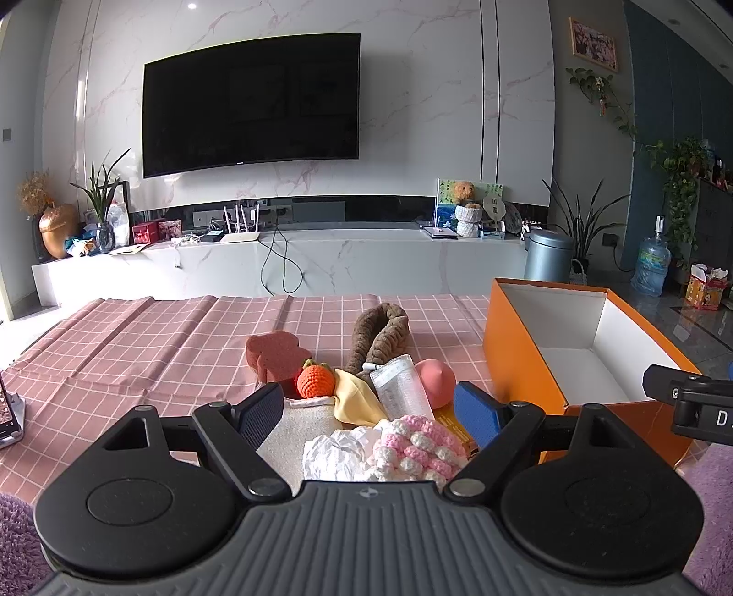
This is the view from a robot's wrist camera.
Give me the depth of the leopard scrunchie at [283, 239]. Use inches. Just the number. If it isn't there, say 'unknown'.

unknown

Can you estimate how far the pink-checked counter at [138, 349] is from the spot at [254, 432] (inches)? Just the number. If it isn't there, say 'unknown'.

21.0

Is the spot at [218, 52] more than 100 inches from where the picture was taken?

no

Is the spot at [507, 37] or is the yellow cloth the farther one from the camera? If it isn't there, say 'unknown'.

spot at [507, 37]

